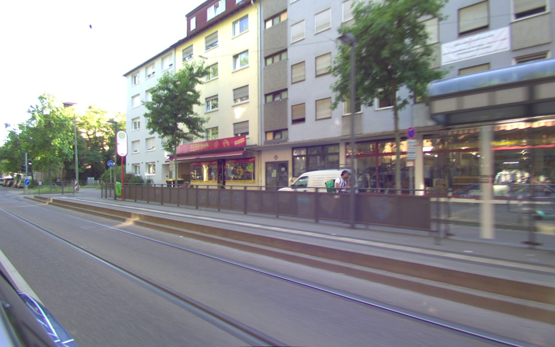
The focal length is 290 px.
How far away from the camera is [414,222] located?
6.23m

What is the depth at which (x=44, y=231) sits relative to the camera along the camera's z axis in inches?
335

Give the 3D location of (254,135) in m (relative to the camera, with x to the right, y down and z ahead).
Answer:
(-1.48, -2.78, 22.50)

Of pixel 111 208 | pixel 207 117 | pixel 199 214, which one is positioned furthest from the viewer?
pixel 207 117

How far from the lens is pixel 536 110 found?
4796mm

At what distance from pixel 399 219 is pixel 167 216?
6.57 meters

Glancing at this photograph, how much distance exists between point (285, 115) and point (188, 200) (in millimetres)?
10761

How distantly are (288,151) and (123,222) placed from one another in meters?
12.6

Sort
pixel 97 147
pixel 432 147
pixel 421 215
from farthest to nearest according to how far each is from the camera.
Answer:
pixel 97 147 > pixel 432 147 > pixel 421 215

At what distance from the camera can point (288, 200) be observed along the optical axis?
333 inches

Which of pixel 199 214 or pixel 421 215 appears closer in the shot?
pixel 421 215

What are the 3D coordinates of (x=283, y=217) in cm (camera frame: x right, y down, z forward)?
(33, 138, 913)

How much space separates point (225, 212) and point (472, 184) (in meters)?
11.2

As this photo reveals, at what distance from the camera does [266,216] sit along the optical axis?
9.04 m

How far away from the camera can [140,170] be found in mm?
35170

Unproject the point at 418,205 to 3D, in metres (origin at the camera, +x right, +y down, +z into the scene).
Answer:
(3.08, 0.68, 6.14)

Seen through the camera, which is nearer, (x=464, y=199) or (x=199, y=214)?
(x=199, y=214)

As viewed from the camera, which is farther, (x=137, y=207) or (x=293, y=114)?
(x=293, y=114)

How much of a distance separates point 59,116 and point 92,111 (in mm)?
16815

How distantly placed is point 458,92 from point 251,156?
61.7 ft

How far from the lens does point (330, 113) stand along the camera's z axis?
18089 mm

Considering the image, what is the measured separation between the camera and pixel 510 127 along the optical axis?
36.3 ft

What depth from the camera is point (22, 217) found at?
38.9 feet
